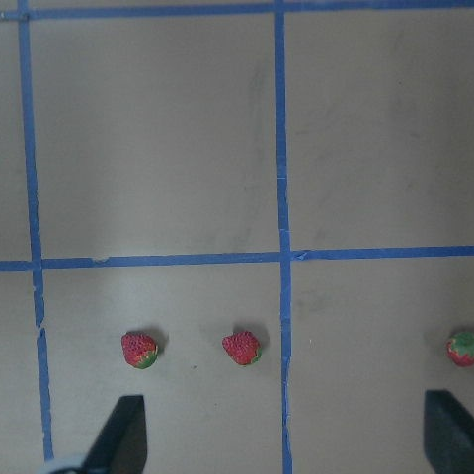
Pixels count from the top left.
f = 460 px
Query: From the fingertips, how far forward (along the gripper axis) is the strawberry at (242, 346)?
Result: About 0.262 meters along the axis.
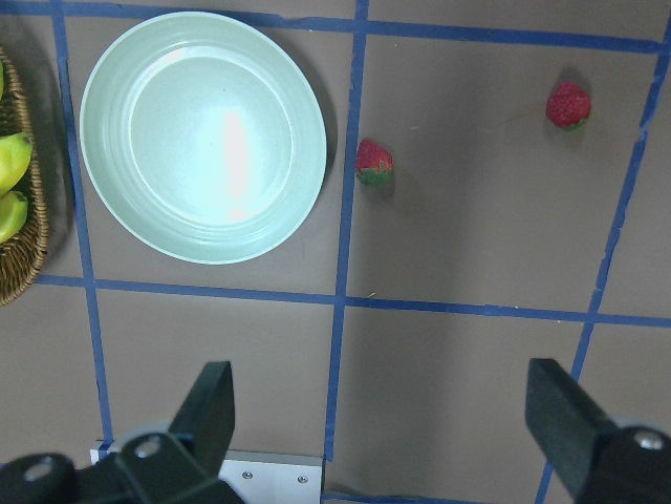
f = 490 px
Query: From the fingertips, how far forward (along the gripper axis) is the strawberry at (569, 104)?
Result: About 0.236 meters along the axis.
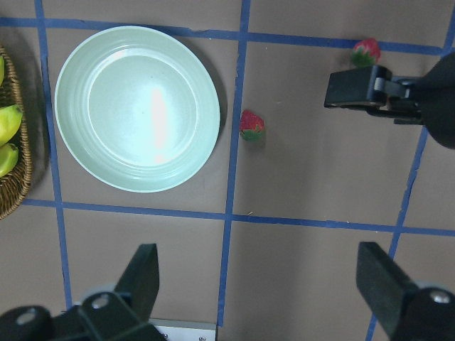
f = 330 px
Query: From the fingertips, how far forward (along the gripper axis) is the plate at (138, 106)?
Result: About 0.267 meters along the axis.
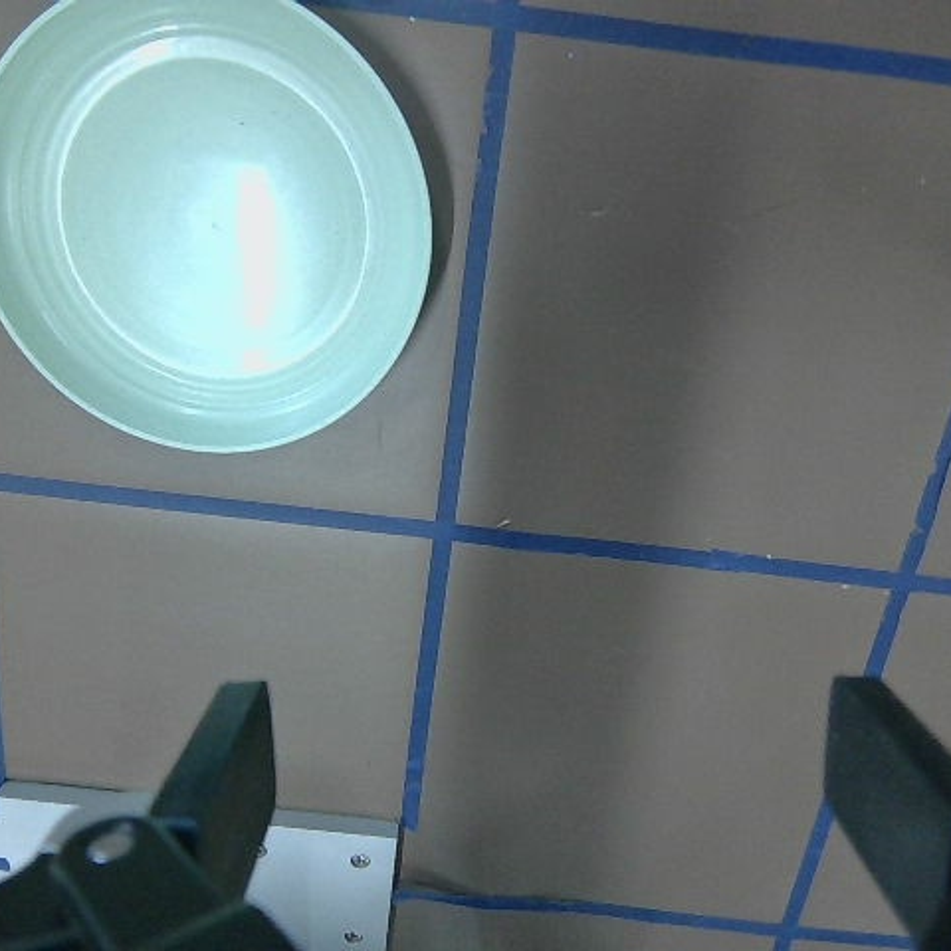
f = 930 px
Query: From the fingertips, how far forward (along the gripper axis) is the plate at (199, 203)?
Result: About 0.269 meters along the axis.
